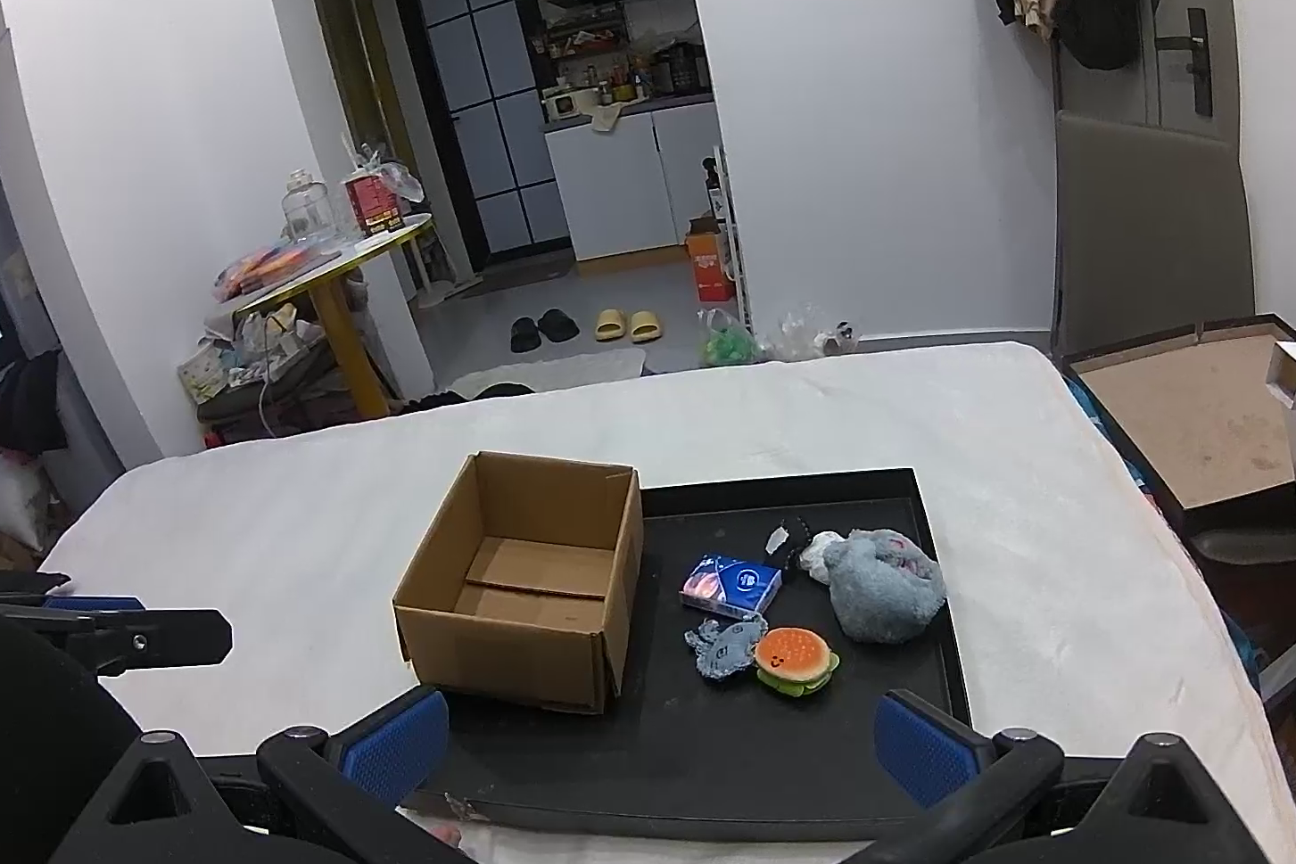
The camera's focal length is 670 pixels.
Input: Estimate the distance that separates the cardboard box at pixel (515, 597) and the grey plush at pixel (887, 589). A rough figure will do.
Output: Roughly 31 cm.
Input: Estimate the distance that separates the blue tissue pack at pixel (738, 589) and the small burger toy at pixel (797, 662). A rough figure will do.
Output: Roughly 10 cm.
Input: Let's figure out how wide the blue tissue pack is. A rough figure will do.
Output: 7 cm wide.
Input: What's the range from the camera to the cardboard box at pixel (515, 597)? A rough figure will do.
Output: It's roughly 56 cm from the lens.
